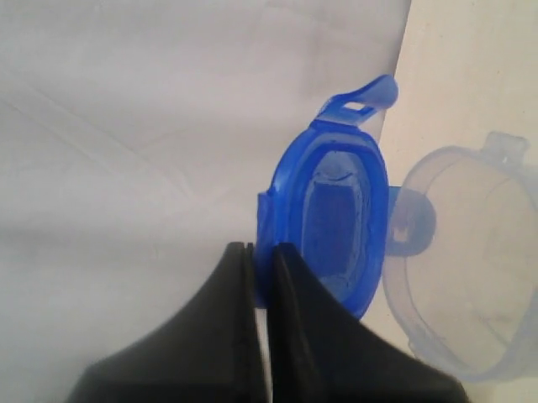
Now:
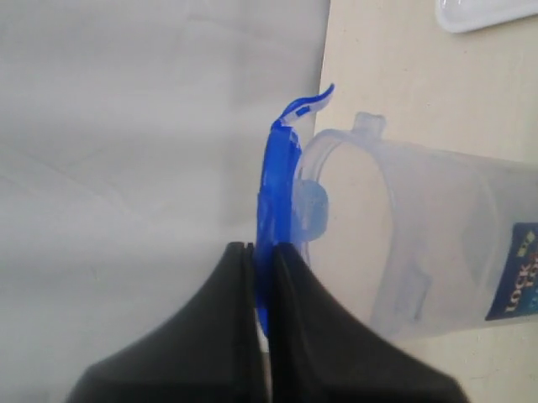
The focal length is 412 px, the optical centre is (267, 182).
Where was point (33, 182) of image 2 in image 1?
[107, 161]
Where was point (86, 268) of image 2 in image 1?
[149, 246]
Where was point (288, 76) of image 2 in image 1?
[361, 70]
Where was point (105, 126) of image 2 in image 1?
[177, 111]
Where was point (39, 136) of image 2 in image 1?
[116, 117]
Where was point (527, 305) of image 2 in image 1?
out of view
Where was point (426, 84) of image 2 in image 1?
[521, 90]
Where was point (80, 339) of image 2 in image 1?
[138, 313]
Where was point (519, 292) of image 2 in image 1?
out of view
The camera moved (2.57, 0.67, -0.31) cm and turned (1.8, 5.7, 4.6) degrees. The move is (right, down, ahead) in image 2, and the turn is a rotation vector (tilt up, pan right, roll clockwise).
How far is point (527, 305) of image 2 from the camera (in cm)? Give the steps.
Match in image 1: out of view, so can't triangulate
Depth by eye: about 15.2 cm
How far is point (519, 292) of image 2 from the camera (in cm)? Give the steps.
Match in image 1: out of view, so can't triangulate
Depth by eye: about 14.7 cm
